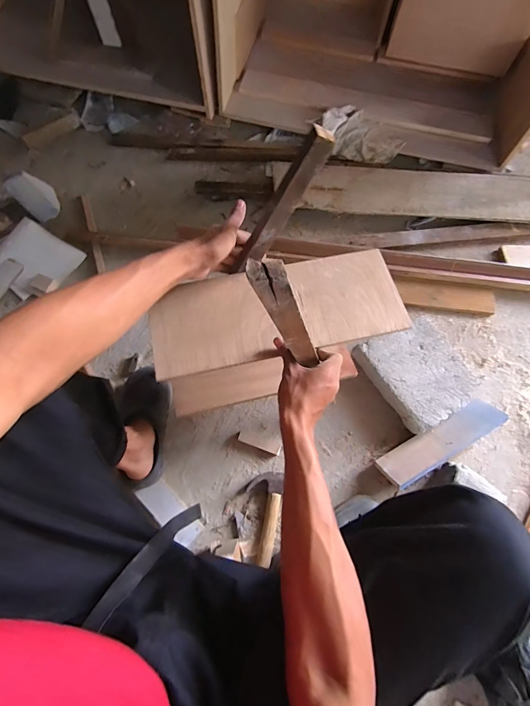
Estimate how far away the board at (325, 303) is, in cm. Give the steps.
Edges: (151, 337), (397, 288)
Physical span ≈ 39.5 cm
Span in the image = √((397 − 151)² + (337 − 288)²) = 251 px
Focal length ≈ 340 px
Depth = focal length × physical span / span in the image = 340 × 39.5 / 251 = 53.5 cm
